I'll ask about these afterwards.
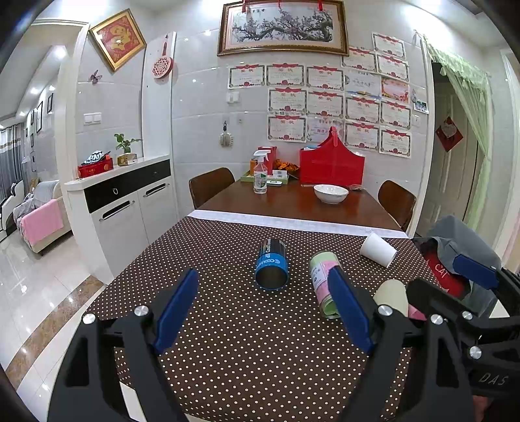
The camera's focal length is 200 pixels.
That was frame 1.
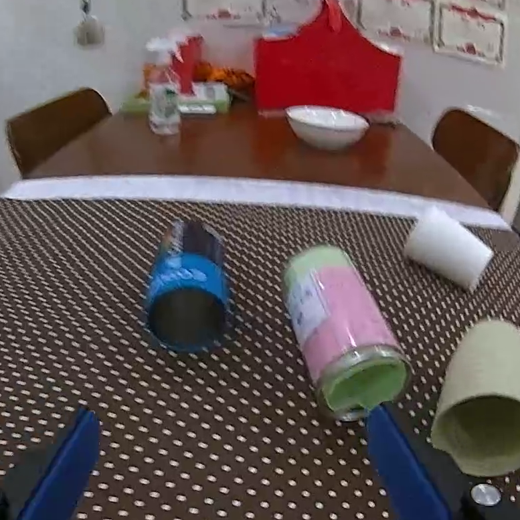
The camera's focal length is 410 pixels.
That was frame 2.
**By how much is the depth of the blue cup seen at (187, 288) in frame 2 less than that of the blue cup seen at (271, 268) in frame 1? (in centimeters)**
7.6

